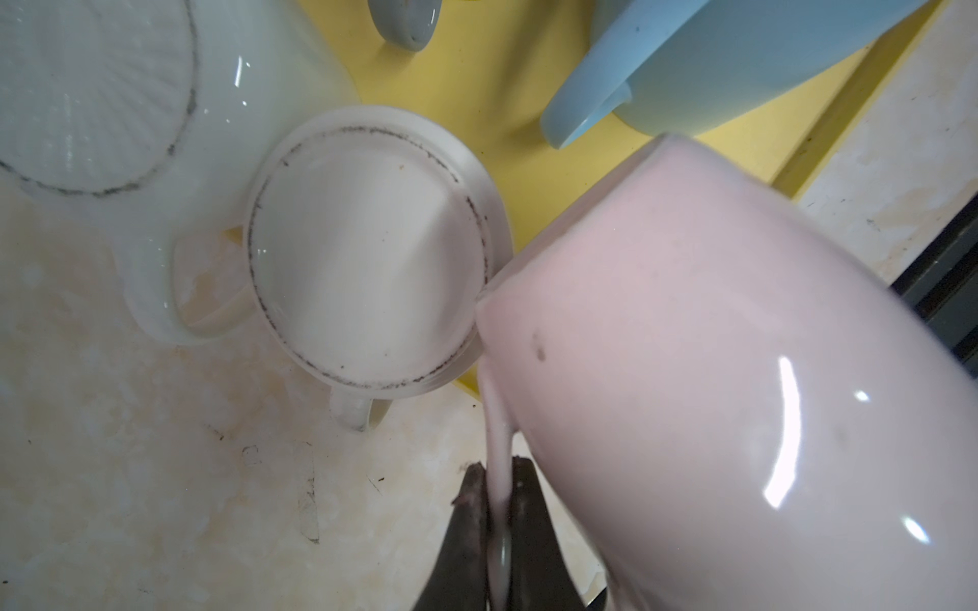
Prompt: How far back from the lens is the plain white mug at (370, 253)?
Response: Along the camera's viewing axis, the plain white mug at (370, 253) is 98 millimeters out.

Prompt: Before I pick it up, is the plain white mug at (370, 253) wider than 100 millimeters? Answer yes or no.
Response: No

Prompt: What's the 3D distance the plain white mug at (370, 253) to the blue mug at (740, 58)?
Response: Measured point to point, the plain white mug at (370, 253) and the blue mug at (740, 58) are 115 millimeters apart.

